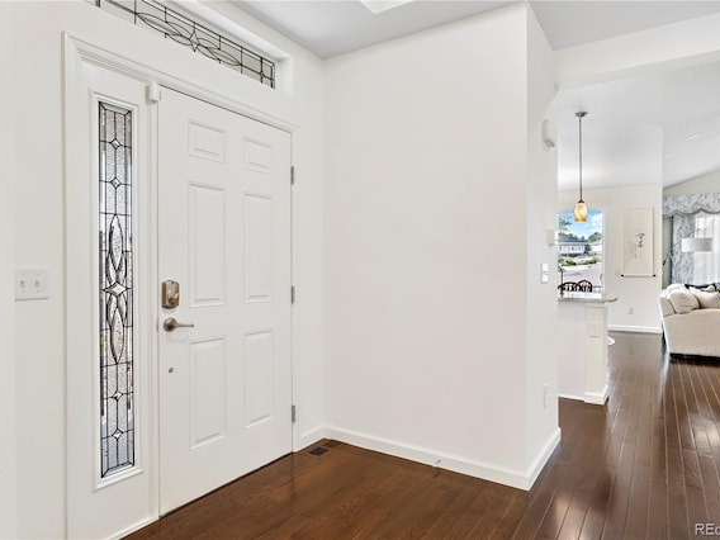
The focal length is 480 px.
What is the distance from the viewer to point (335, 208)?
328 centimetres

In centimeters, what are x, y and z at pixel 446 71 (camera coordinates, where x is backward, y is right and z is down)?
(-282, 52, -118)

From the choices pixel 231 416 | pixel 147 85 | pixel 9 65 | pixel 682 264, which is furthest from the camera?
pixel 682 264

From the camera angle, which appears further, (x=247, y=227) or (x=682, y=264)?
(x=682, y=264)

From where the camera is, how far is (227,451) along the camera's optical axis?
2.63 metres

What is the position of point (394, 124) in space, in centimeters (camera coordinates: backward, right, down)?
(-301, 22, -92)

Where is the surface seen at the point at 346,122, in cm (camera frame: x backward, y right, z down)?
(-322, -9, -100)

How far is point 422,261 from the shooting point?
2.92 meters

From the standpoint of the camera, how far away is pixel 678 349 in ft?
19.8

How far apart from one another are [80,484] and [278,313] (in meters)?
1.31

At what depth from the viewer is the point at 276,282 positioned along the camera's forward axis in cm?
294

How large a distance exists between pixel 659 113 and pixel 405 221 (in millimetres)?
3520

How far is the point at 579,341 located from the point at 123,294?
3606 millimetres

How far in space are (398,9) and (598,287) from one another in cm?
783

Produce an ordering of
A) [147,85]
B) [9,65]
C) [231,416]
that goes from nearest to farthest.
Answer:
[9,65]
[147,85]
[231,416]

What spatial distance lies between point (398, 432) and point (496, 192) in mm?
1596

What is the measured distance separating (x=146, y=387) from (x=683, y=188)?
10587 millimetres

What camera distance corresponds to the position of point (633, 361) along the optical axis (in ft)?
19.1

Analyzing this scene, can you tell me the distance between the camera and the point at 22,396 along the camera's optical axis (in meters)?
1.80

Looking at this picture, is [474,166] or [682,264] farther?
[682,264]

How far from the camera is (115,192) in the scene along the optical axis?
2.13 meters

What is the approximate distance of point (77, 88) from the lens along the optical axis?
1.95 m

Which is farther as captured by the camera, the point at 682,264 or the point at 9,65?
the point at 682,264
